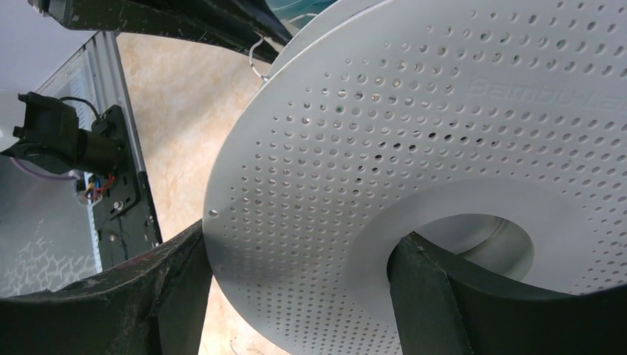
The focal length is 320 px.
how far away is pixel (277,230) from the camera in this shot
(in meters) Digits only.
0.110
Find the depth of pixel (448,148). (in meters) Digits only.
0.093
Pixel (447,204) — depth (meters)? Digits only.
0.103
